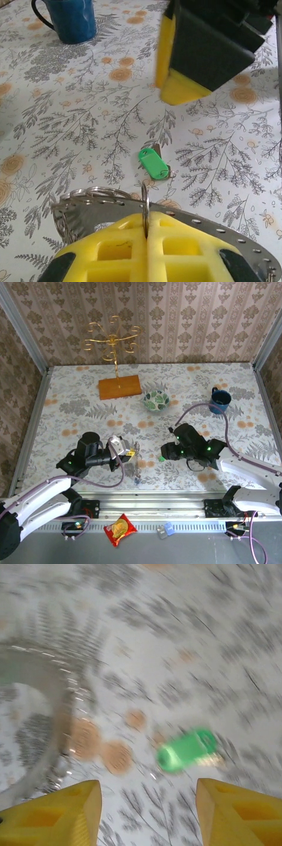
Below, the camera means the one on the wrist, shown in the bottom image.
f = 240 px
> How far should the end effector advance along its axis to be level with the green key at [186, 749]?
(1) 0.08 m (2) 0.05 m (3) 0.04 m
1
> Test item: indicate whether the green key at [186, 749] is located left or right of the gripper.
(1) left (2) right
2
